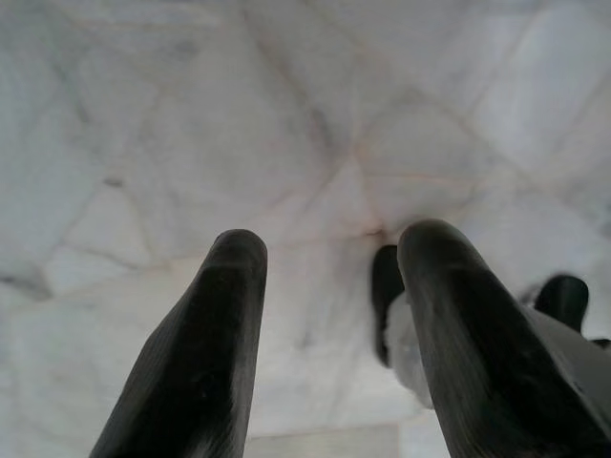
From where this photo was taken, how far away is the spot at pixel x=162, y=233? (Unit: cm) Round it. roughly 63 cm
Camera-to-spot at pixel x=374, y=413 range? (Unit: cm) Round it. roughly 63 cm
From the camera, how far is the spot at pixel x=518, y=170? (Unit: cm) Round it. roughly 61 cm
If I'm looking through this camera, how far away is the spot at pixel x=512, y=247? (Unit: cm) Round it. roughly 62 cm
Depth reading at the spot at pixel x=537, y=301? (Unit: cm) Round it. roughly 62 cm
43 cm: is the spot at pixel x=298, y=218 farther than that from the camera? Return a boolean. true
How far does the camera sit from the spot at pixel x=348, y=355? (Unit: cm) Round it. roughly 63 cm
Roughly how far is the spot at pixel x=348, y=355 from the spot at pixel x=537, y=301 in the actual scene? (Unit: cm) Round it. roughly 31 cm
